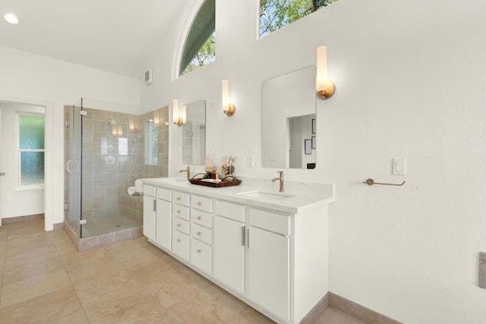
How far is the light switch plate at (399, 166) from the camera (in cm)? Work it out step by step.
Edge pixels: (399, 157), (399, 175)
Physical size: about 12.1 cm
Size in pixels = 175 - 157 = 18 px
Focal length: about 230 px
Depth = focal length * physical size / size in pixels = 230 * 12.1 / 18 = 154.6 cm
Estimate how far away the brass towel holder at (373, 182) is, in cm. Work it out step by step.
Edge pixels: (363, 181), (405, 183)
Physical size: about 30.3 cm
Size in pixels = sqrt((405 - 363)^2 + (183 - 181)^2) = 42 px
Depth = focal length * physical size / size in pixels = 230 * 30.3 / 42 = 165.9 cm
